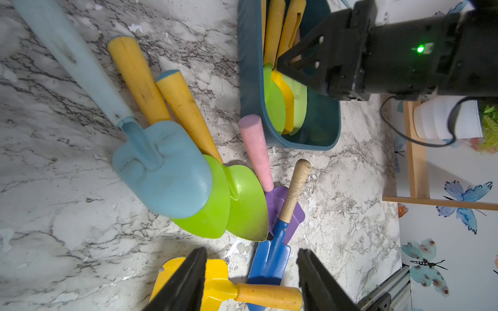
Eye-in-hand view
which way to nudge the arm for the blue shovel at pixel [159, 163], left or right
Tell me briefly. From what I can see, left.
Which way is the yellow plastic toy shovel at pixel [272, 296] from the gripper, left or right? Answer in a sentence. The answer is right.
How far must I push the gripper forward so the fingertips line up with the blue shovel at pixel [159, 163]? Tell me briefly. 3.0 inches from the fingertips.
Is 6 inches more than the distance from the fingertips to the purple shovel at pixel [249, 123]? yes
